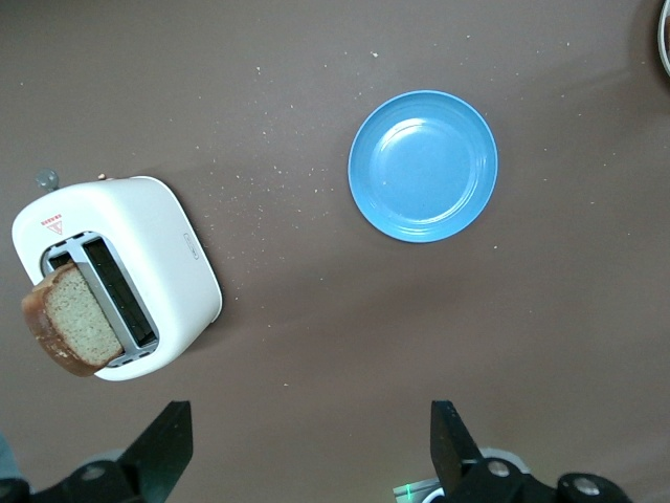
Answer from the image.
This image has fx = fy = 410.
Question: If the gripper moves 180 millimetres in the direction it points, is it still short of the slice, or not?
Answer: yes

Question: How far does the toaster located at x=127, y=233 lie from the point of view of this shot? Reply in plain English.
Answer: Roughly 427 millimetres.

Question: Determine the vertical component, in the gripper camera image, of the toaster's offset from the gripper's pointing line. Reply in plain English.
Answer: Offset is 63 millimetres up.

